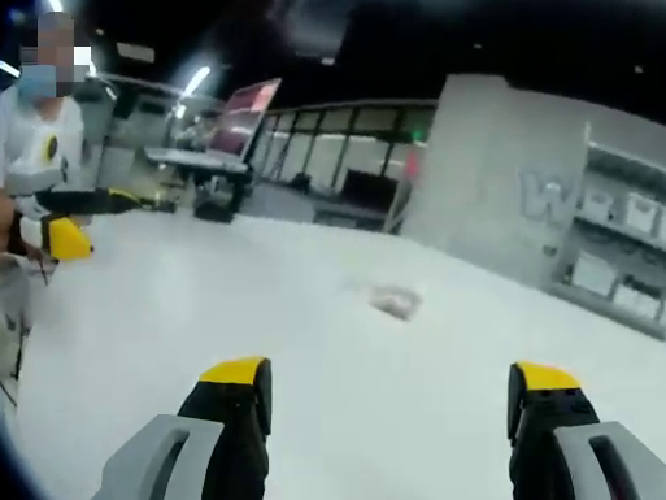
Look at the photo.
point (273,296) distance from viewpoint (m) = 0.33
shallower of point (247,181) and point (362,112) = point (247,181)
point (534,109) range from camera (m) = 2.06
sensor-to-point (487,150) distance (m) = 2.34
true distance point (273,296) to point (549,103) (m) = 3.24
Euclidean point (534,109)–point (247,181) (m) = 2.95
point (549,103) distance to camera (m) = 1.93
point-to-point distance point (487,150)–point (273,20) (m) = 2.51
